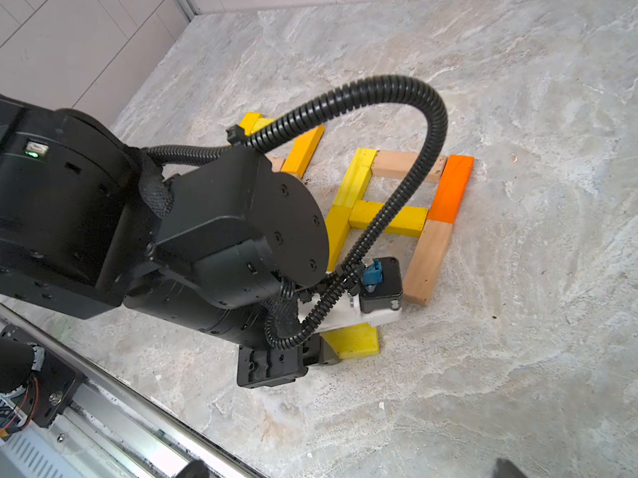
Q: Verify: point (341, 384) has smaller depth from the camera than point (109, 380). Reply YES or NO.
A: YES.
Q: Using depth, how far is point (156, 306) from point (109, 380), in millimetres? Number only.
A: 299
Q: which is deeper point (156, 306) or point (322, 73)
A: point (322, 73)
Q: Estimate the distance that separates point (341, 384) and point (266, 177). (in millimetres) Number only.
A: 231
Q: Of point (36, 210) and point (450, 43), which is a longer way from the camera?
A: point (450, 43)
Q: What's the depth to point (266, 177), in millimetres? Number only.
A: 177
